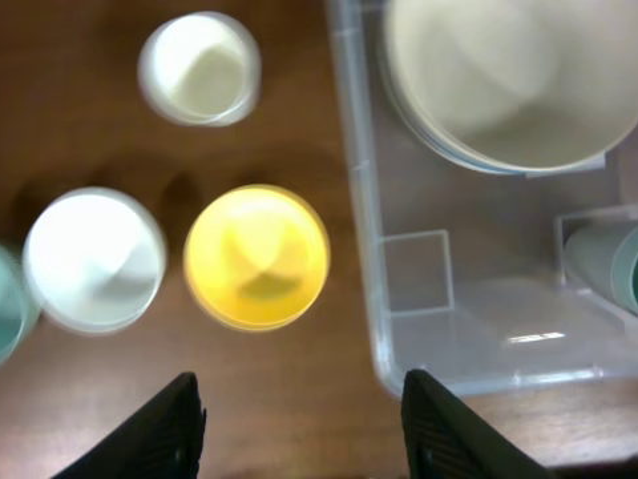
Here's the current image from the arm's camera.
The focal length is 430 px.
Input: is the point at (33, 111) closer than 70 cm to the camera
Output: yep
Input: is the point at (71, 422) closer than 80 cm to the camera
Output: yep
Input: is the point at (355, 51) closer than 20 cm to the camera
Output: nope
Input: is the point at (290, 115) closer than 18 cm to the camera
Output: nope
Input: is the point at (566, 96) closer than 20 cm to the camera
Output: nope
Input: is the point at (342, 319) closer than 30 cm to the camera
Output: nope
